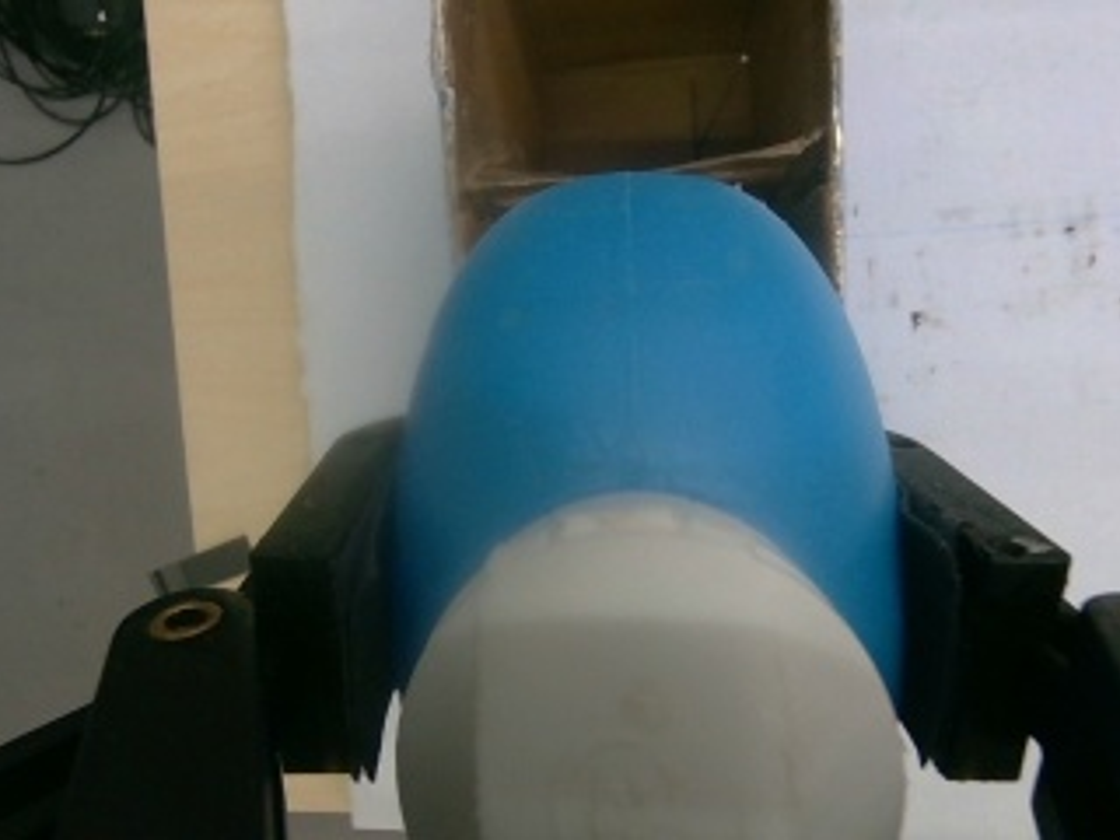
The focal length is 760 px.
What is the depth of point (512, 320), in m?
0.082
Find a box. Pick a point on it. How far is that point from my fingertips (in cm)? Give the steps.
Where the fingertips would meet: pixel (611, 471), depth ≈ 11.4 cm
Box: pixel (593, 85), depth ≈ 36.1 cm
Forward = object depth - fingertip depth = 36.1 - 11.4 = 24.7 cm
Right of the fingertips ≈ 1.2 cm
Down from the fingertips ≈ -16.7 cm
Total distance = √(forward² + right² + down²) = √(24.7² + 1.2² + (-16.7)²) = 29.8 cm
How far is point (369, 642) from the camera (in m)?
0.080
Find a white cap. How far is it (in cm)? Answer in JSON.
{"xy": [645, 701], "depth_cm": 5.5}
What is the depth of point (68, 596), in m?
1.170
